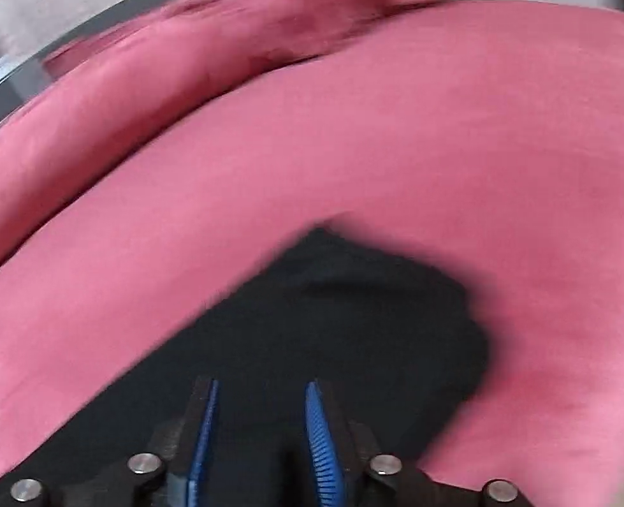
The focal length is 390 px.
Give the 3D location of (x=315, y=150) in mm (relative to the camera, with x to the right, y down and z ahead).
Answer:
(6, -114, 427)

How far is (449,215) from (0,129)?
861 mm

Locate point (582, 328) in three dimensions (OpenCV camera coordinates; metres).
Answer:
(0.164, 0.040, 0.192)

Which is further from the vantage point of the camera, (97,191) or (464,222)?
(97,191)

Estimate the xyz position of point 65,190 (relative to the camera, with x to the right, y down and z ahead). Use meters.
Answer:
(-0.439, -0.123, 0.606)

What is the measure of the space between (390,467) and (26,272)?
2.097ft

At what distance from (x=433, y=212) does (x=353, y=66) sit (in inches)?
16.38

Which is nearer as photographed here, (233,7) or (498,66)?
(498,66)

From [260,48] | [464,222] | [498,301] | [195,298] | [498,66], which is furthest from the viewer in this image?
[260,48]

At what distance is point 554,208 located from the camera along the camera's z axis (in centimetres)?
26.2

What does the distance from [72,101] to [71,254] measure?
0.340 metres

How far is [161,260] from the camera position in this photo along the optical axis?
388 millimetres

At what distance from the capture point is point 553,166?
0.294 m

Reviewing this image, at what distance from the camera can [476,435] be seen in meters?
0.172

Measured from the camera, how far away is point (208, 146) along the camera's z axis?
55.2cm

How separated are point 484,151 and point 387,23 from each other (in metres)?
0.609

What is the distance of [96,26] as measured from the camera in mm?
1475

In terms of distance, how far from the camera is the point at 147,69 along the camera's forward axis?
64.4cm

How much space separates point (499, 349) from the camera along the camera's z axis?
0.202 metres

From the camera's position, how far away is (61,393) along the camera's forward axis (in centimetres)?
29.5

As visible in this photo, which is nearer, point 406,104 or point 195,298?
point 195,298

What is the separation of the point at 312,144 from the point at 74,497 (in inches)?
16.61

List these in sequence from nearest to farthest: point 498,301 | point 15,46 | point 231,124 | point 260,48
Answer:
1. point 498,301
2. point 231,124
3. point 260,48
4. point 15,46
